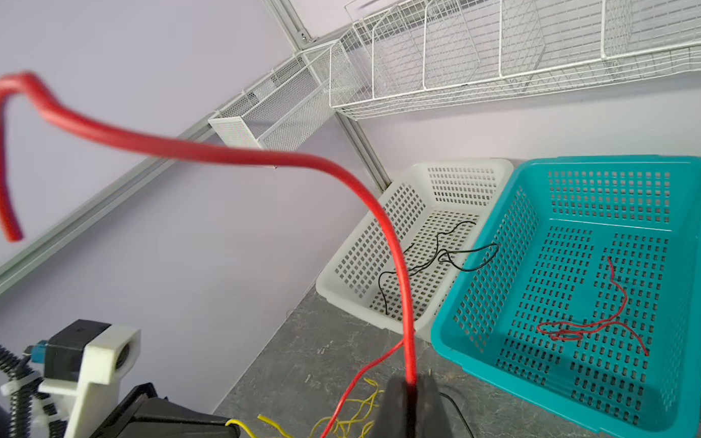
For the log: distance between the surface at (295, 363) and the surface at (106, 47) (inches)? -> Around 23.6 in, point to point.
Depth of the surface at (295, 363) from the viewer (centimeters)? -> It's roughly 68.9 cm from the lens.
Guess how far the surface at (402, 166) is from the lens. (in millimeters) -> It's about 908 mm away.
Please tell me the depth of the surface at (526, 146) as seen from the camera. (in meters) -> The camera is 0.601 m from the surface at (526, 146).
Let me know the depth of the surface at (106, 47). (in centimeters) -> I'd estimate 62.1 cm.
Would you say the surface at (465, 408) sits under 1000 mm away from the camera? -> Yes
